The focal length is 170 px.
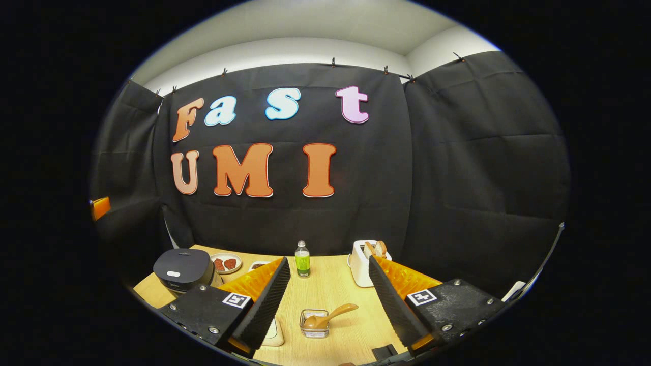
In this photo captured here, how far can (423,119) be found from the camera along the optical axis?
79.5 cm

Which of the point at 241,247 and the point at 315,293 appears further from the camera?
the point at 241,247

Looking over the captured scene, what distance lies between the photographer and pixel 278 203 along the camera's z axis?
82.2 centimetres

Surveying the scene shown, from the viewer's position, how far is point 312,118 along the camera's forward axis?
785 millimetres

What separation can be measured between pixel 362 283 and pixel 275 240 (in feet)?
1.794

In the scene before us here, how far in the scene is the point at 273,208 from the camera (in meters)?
0.823

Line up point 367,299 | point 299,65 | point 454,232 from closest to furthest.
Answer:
point 367,299 → point 454,232 → point 299,65

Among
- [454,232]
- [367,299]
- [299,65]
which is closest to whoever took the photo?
[367,299]

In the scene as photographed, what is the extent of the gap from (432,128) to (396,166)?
34.8 centimetres

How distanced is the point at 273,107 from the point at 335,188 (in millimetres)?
604

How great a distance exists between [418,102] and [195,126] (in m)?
1.443

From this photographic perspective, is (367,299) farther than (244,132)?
No

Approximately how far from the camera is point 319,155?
2.656 ft

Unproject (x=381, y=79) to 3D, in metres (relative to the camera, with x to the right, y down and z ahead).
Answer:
(0.375, -0.837, 0.835)

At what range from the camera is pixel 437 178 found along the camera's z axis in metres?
0.731

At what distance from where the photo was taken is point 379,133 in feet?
2.765

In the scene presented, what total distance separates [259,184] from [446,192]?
0.970m

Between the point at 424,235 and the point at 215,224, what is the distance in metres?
1.243

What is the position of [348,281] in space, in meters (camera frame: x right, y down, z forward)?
(0.090, 0.458, 0.582)

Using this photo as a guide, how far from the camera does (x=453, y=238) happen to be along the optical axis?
0.584m

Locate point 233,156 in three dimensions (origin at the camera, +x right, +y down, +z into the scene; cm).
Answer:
(-50.5, -18.6, 76.1)

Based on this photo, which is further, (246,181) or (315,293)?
(246,181)

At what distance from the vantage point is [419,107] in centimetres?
80.8
